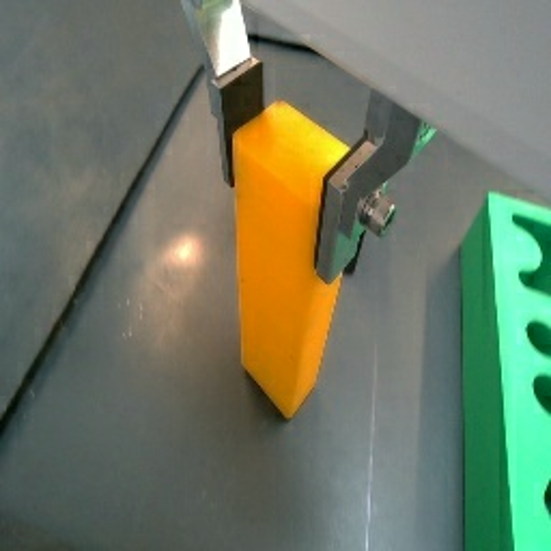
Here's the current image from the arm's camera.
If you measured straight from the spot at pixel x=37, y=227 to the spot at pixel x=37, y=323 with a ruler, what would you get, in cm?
Around 5.8 centimeters.
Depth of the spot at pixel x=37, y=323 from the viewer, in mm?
The depth is 250 millimeters.
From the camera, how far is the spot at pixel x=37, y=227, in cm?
The camera is 26.2 centimeters from the spot at pixel x=37, y=227.
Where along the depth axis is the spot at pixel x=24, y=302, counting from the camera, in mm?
The spot at pixel x=24, y=302 sits about 246 millimeters away.
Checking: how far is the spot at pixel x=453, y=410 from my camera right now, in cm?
24.8 centimeters or so.
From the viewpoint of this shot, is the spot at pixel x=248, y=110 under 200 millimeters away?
Yes.
